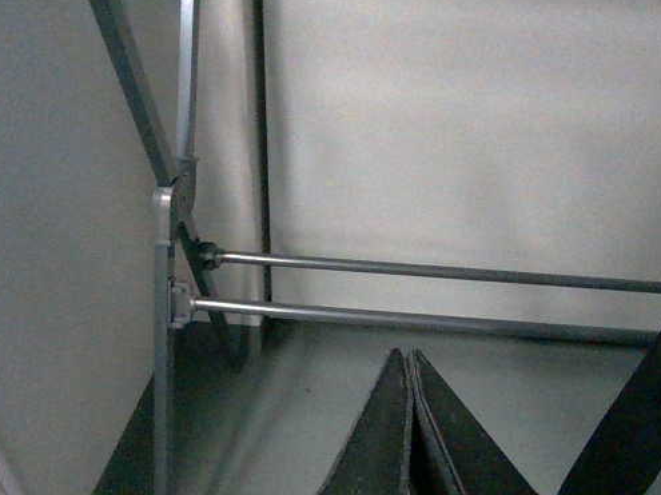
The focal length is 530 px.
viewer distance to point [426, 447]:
7.6 centimetres
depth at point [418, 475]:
8.1 centimetres
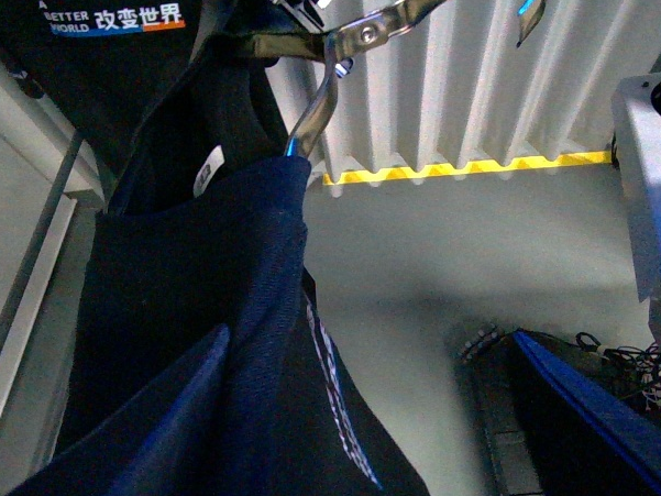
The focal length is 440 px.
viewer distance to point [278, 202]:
12.4 centimetres
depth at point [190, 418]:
7.5 centimetres
